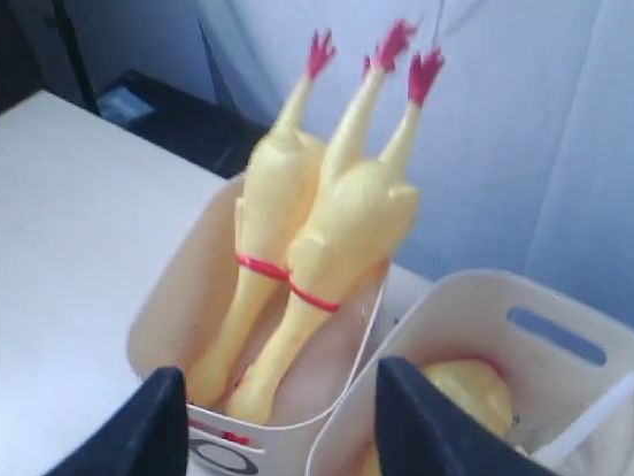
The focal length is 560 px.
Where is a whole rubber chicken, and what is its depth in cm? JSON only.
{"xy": [280, 177], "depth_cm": 46.7}
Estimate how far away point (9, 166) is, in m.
0.843
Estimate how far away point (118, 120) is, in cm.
123.5
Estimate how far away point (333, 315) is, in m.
0.528
